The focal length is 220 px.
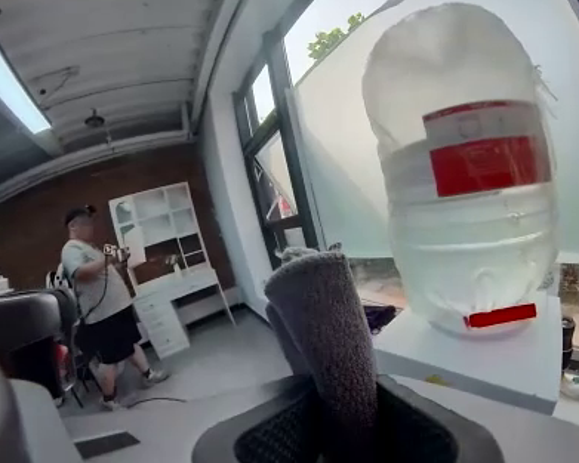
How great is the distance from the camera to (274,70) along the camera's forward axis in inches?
62.39

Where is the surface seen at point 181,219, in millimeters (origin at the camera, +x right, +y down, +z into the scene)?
(-1438, -180, 3022)

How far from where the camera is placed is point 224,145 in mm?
2426

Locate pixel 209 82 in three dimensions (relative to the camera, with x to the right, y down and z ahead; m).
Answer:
(-0.885, -1.552, 2.228)

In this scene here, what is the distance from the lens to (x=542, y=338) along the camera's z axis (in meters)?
0.17

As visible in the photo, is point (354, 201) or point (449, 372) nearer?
point (449, 372)

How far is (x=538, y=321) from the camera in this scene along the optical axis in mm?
196

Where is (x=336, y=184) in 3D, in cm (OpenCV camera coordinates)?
(28.7, -30.3, 139.5)

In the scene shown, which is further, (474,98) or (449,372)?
(449,372)

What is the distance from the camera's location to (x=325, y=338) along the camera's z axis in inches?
3.24

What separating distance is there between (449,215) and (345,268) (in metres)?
0.21

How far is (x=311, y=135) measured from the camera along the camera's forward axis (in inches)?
59.13

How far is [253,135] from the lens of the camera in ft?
7.29

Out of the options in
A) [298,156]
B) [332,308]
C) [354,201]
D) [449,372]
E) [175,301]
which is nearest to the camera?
[332,308]

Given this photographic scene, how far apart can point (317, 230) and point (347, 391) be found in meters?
1.60

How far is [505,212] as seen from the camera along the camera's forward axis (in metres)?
0.17

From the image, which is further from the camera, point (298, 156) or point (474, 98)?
point (298, 156)

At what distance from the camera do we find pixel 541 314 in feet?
0.67

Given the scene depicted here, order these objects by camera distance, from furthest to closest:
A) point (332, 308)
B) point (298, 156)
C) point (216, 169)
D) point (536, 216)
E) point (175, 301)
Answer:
point (175, 301)
point (216, 169)
point (298, 156)
point (536, 216)
point (332, 308)

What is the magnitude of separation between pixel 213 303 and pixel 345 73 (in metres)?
3.16

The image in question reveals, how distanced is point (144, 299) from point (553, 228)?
308.9 centimetres

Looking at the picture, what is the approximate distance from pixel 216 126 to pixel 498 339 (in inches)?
108.36

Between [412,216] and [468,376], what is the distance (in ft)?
0.75
